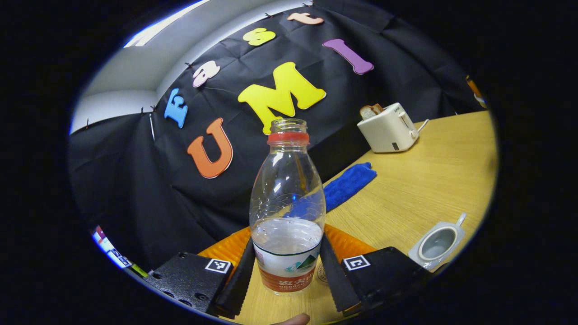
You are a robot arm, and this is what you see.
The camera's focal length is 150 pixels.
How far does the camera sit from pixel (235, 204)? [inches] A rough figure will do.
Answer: Roughly 26 inches
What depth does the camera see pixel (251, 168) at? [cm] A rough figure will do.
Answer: Roughly 62 centimetres
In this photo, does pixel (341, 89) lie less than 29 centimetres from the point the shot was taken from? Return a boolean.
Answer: False
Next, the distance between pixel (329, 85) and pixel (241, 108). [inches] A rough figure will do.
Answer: Roughly 17 inches
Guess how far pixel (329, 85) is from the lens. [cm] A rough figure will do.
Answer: Roughly 56 centimetres
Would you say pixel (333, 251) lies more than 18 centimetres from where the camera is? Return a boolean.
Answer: False
